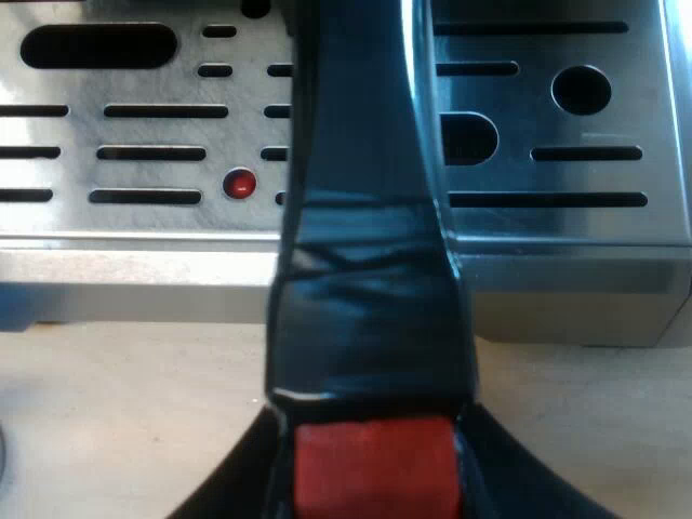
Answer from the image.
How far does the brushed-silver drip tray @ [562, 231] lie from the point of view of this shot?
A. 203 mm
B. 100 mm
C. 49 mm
A
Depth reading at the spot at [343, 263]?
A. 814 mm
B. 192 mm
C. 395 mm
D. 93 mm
D
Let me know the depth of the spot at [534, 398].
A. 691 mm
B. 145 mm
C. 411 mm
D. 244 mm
D
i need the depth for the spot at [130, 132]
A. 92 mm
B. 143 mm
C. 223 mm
C
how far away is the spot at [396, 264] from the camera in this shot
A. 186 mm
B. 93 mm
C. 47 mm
B
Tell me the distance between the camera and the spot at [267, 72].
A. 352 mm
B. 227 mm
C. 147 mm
B
